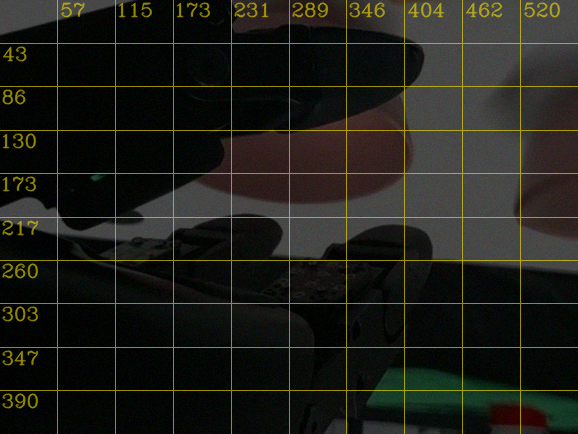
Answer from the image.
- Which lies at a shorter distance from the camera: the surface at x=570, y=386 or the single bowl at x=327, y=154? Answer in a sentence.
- The single bowl at x=327, y=154 is closer.
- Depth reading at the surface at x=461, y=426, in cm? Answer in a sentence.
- Its depth is about 135.3 centimeters.
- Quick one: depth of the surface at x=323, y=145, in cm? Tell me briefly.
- Estimated at 31.6 centimeters.
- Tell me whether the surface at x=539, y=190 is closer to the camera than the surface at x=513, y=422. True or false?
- True.
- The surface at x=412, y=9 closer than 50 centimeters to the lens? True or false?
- True.
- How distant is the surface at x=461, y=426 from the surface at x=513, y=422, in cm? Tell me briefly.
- Estimated: 47.9 centimeters.
